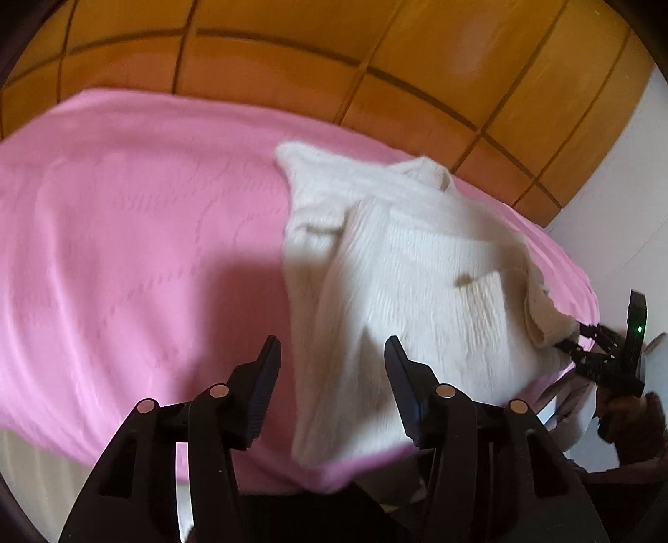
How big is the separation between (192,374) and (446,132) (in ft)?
2.399

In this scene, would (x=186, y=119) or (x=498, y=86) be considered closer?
(x=186, y=119)

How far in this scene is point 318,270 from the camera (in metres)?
0.179

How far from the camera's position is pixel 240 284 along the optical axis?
6.39 inches

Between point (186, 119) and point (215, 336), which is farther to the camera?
point (186, 119)

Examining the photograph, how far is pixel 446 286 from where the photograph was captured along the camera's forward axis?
20.3cm

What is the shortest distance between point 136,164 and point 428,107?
0.614 metres

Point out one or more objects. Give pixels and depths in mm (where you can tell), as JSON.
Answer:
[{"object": "pink cover", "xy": [125, 234], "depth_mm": 144}, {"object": "white wall", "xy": [626, 201]}, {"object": "small white ribbed garment", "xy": [418, 267], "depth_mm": 202}]

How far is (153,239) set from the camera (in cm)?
15.3

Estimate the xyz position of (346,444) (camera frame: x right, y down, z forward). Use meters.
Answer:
(0.006, 0.086, 0.112)

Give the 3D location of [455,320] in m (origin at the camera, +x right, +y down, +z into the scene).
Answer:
(0.095, 0.034, 0.183)

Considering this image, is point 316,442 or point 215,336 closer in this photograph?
point 316,442

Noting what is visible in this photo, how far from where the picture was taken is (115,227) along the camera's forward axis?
14.3 centimetres

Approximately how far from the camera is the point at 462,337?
0.581 feet

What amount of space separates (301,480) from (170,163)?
0.294 meters

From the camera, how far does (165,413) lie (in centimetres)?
6.4

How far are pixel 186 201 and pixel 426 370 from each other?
0.704 feet

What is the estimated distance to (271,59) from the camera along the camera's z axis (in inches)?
14.37
